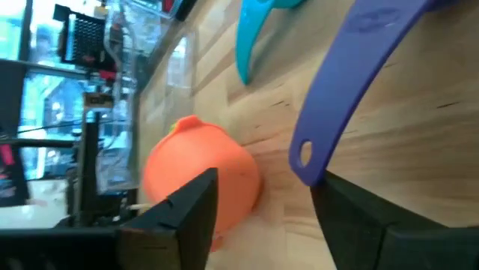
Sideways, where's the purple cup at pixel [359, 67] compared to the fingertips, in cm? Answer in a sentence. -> The horizontal offset in the image from the tool tip to the purple cup at pixel [359, 67] is 2.6 cm right.
